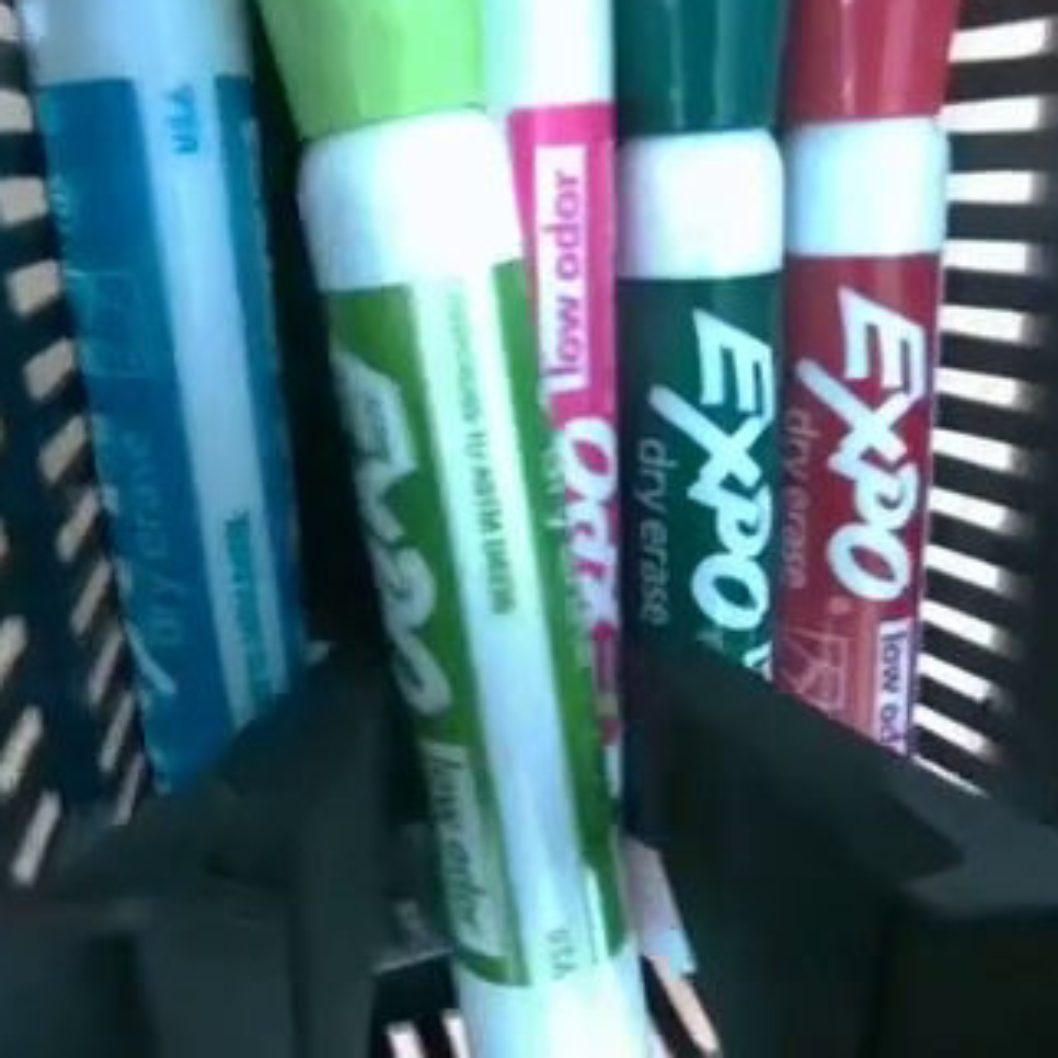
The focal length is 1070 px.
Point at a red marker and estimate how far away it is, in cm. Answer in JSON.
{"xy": [862, 425], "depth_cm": 10.8}
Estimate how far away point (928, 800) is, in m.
0.07
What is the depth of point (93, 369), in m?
0.09
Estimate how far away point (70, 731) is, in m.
0.08
